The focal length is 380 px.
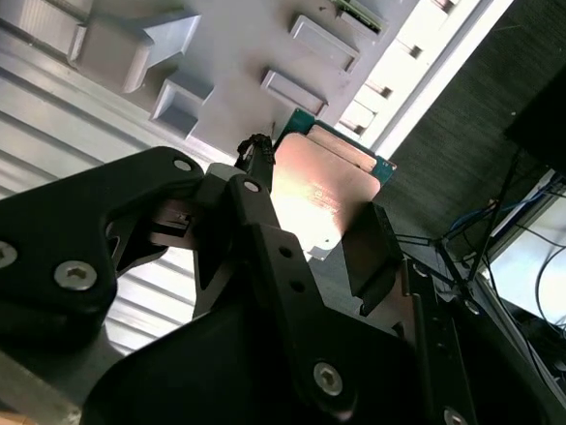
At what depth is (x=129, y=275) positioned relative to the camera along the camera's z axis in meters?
0.444

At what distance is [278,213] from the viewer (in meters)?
0.157

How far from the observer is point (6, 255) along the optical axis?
0.063 metres

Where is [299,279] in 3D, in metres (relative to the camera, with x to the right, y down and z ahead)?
(0.004, 0.015, 0.083)

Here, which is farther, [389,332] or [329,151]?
[329,151]

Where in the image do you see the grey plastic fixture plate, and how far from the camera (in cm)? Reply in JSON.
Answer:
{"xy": [224, 42], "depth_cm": 31.2}

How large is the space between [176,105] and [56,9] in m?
0.116

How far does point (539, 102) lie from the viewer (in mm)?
1119

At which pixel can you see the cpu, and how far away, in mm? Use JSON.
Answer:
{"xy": [322, 190], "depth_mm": 151}

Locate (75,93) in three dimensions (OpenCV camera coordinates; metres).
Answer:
(-0.184, -0.106, 0.341)

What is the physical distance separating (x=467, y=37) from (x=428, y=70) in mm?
39

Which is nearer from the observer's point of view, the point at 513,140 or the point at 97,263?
the point at 97,263

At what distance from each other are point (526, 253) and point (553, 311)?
0.340 meters

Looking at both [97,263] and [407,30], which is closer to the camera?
[97,263]

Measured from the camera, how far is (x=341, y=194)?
15.2cm

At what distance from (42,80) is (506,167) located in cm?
133.5

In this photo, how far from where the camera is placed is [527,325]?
1.522 meters

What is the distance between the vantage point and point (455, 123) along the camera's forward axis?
1.190 m

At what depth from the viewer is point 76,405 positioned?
5.9 cm
